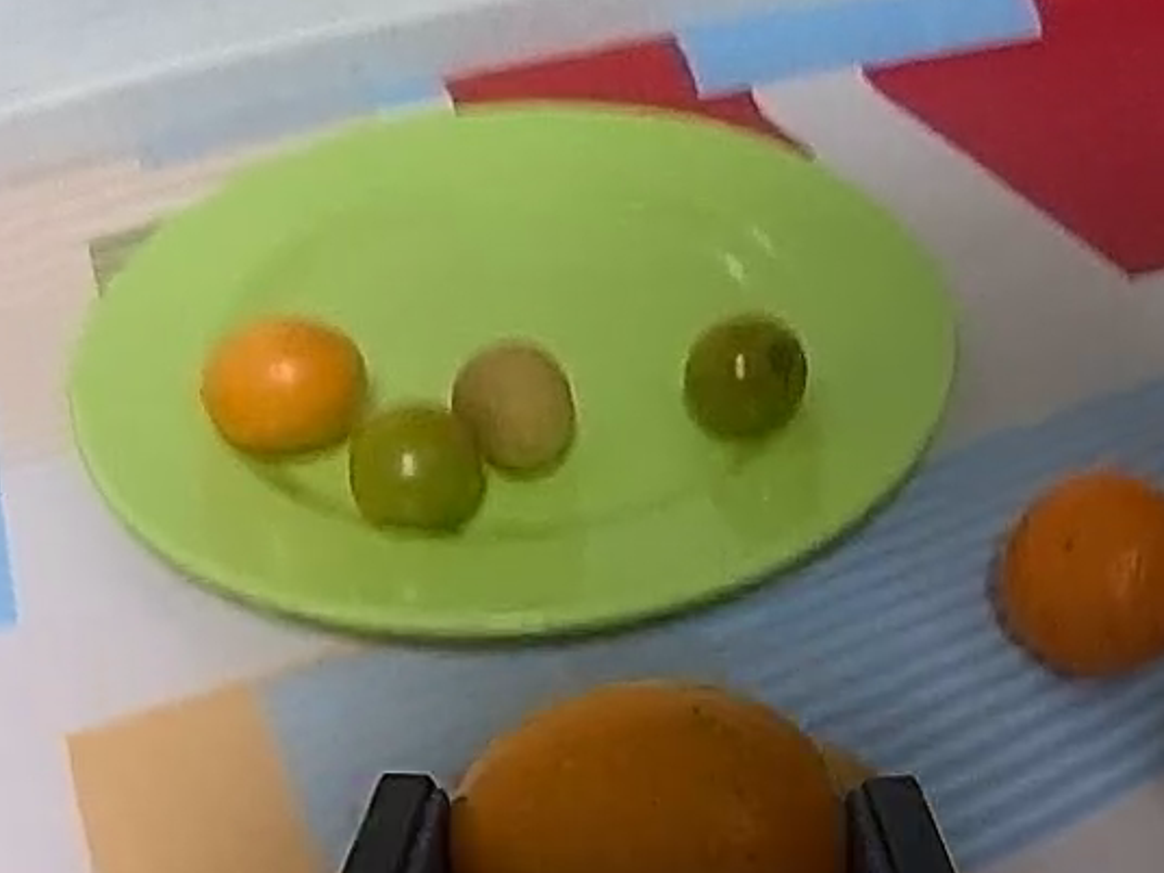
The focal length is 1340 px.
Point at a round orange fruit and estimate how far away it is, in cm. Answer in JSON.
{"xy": [652, 848], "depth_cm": 10.7}
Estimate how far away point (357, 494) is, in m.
0.28
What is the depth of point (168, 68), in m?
0.40
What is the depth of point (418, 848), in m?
0.11
